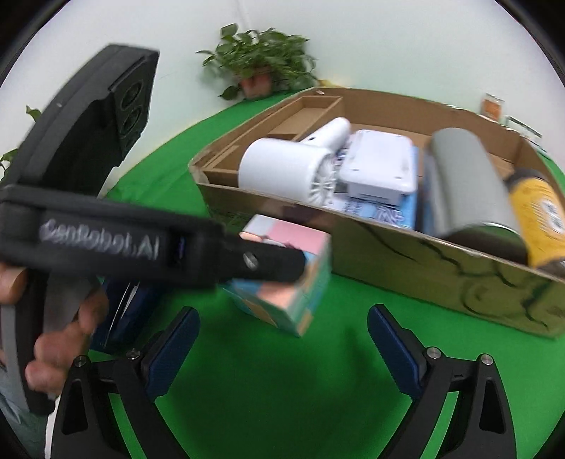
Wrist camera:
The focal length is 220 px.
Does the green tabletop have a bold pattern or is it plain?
The green tabletop is plain, with no bold pattern on it.
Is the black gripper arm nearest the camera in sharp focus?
No, it is blurry.
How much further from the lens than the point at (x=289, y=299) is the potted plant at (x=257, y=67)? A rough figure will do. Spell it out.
fifty-eight centimetres
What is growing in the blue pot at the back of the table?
The pot is reddish-brown rather than blue, and it holds a leafy green plant.
